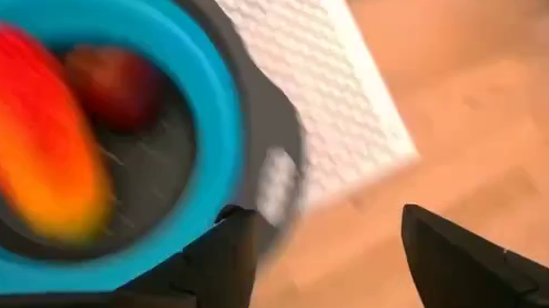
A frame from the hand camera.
To slide the red-orange oval fruit located at <30, 129> until it touches the dark red ball, which way, right or left, must the red-orange oval fruit located at <30, 129> be pushed as seen in the image?
right
If the red-orange oval fruit located at <30, 129> and the dark red ball traded places, would the red-orange oval fruit located at <30, 129> then be on the left or right of the dark red ball in the photo?
right
